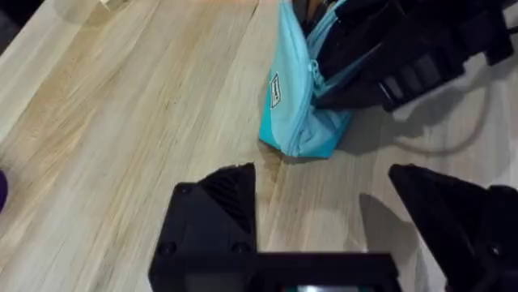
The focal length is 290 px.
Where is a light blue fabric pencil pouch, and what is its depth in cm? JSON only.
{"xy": [303, 129], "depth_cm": 25.6}
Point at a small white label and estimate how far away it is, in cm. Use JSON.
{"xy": [276, 88], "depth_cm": 24.8}
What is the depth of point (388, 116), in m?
0.315
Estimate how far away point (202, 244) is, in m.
0.131
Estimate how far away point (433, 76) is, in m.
0.196
